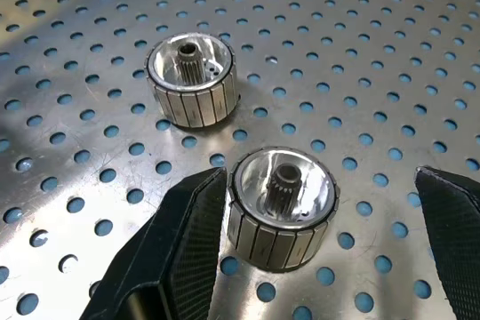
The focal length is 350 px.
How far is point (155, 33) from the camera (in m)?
0.185
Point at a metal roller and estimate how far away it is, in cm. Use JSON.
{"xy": [190, 67], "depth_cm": 13.9}
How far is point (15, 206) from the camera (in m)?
0.130
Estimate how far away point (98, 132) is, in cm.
15.0
